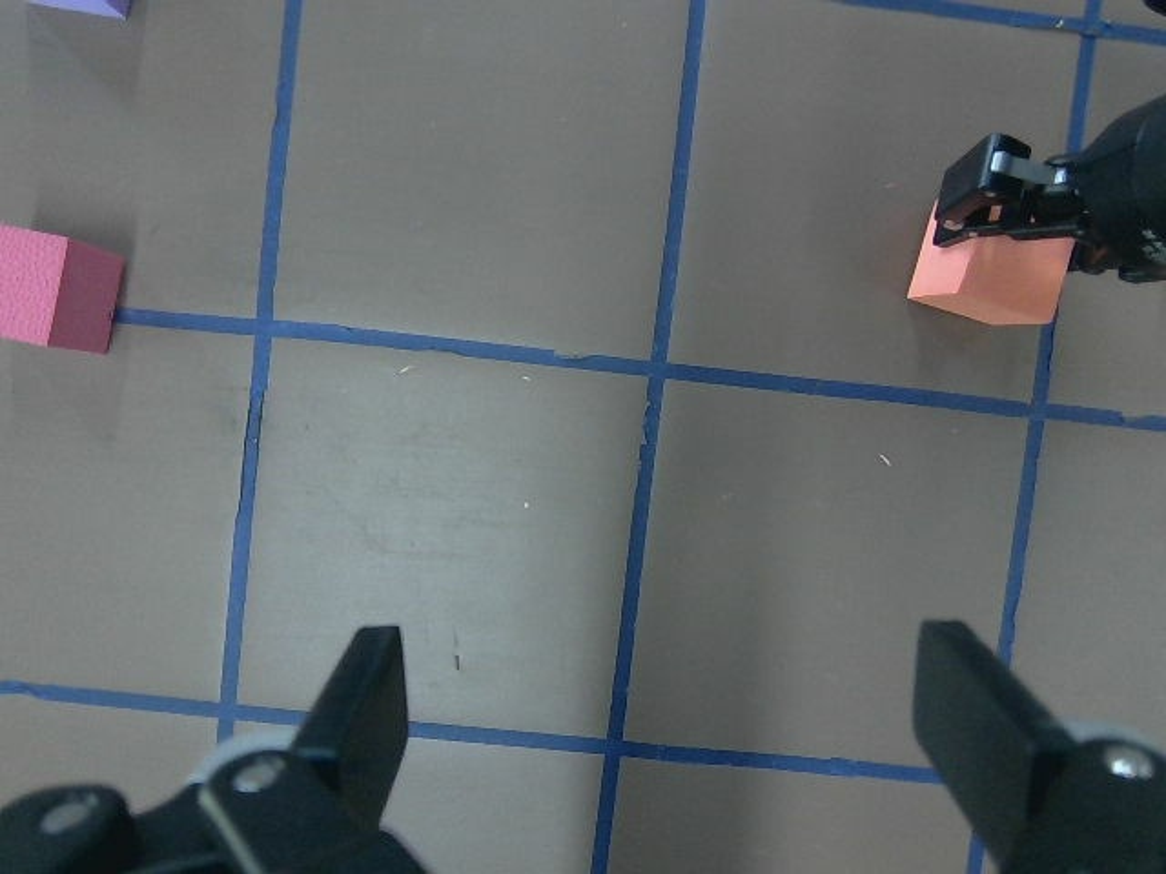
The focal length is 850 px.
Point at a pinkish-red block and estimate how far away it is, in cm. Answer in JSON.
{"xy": [59, 281], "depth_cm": 45.1}
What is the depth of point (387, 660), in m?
0.13
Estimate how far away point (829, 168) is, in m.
0.52
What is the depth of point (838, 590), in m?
0.53
